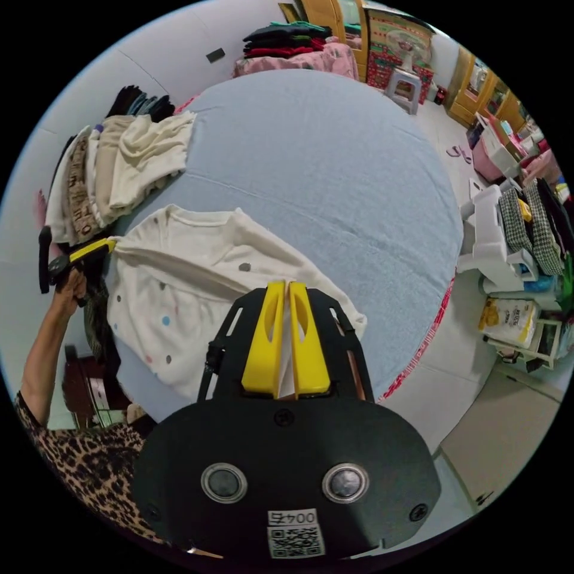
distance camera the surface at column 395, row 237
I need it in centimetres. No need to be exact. approx. 22 centimetres
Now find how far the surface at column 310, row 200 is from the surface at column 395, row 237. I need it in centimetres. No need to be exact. approx. 15 centimetres
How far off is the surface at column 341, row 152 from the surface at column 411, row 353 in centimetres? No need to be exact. approx. 37 centimetres
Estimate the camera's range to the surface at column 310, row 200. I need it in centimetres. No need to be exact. approx. 25 centimetres
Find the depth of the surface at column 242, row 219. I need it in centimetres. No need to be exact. approx. 24 centimetres
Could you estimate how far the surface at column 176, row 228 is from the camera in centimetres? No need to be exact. approx. 30 centimetres
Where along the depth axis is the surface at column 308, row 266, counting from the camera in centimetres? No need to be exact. approx. 23 centimetres
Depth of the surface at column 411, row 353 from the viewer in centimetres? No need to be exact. approx. 21 centimetres
